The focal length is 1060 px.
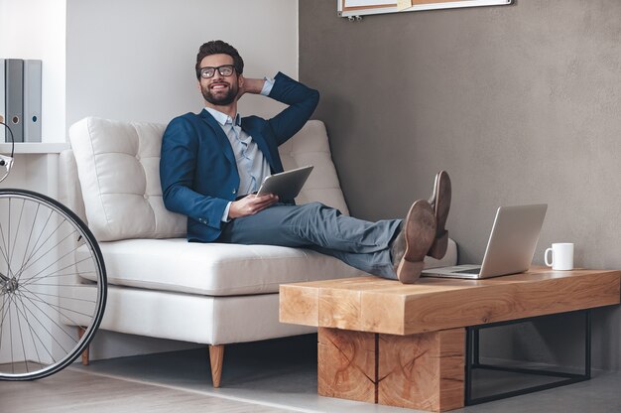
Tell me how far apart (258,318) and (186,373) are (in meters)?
0.45

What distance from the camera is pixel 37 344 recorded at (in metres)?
4.18

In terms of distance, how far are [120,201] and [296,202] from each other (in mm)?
942

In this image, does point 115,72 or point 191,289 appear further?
point 115,72

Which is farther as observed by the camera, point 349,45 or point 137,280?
point 349,45

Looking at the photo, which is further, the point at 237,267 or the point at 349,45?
the point at 349,45

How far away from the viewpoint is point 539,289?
12.0 ft

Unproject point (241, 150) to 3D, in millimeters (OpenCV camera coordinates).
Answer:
(-284, -231, 4371)

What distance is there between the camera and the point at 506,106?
431 centimetres

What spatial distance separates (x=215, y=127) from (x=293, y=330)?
930 millimetres

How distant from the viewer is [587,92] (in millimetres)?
4090

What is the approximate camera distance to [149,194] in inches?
164

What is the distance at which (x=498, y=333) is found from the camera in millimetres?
4352

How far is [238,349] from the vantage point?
4602 mm

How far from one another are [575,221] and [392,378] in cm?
119

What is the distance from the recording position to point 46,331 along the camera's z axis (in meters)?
4.17

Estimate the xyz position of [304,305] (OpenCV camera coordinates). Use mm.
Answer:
(-21, 316, 3402)

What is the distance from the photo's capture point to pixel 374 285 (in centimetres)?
339

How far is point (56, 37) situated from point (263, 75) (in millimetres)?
1062

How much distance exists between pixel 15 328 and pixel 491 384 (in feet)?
6.03

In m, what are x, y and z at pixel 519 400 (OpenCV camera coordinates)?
(0.68, 0.63, 3.47)
